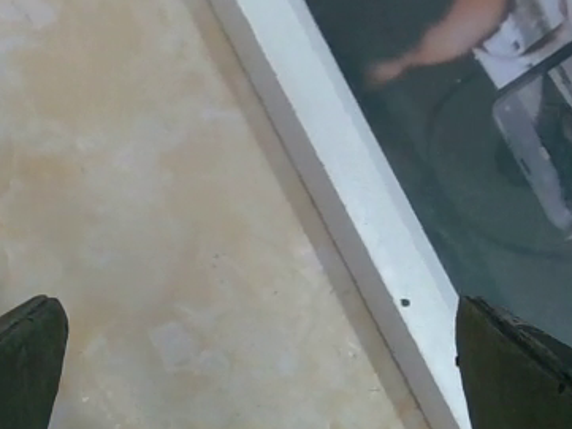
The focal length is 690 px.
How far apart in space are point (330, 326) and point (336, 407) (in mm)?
30

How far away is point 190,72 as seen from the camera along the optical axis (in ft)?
0.856

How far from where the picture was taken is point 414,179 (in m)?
0.278

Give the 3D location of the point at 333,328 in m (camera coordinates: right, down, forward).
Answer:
(0.017, 0.043, 0.258)

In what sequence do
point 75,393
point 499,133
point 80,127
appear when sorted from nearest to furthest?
1. point 75,393
2. point 80,127
3. point 499,133

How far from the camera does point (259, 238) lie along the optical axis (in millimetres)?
255

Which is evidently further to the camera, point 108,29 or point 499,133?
point 499,133

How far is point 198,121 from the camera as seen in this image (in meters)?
0.257

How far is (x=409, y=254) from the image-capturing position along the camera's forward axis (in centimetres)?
26.4

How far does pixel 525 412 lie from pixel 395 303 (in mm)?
148

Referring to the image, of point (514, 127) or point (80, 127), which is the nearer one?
point (80, 127)

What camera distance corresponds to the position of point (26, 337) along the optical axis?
12.2cm

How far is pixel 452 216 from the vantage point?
281 millimetres

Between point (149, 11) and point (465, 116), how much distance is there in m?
0.138

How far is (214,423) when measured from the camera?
235 mm

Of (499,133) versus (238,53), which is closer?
(238,53)

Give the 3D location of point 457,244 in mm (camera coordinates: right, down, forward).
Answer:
(68, 12, 278)

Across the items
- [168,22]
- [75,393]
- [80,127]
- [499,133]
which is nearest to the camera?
[75,393]

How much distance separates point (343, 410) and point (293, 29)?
0.148m

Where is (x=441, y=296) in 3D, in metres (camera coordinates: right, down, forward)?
(0.060, 0.032, 0.266)

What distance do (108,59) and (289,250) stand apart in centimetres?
9.8

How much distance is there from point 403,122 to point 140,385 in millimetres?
146

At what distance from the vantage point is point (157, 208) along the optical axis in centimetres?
24.5
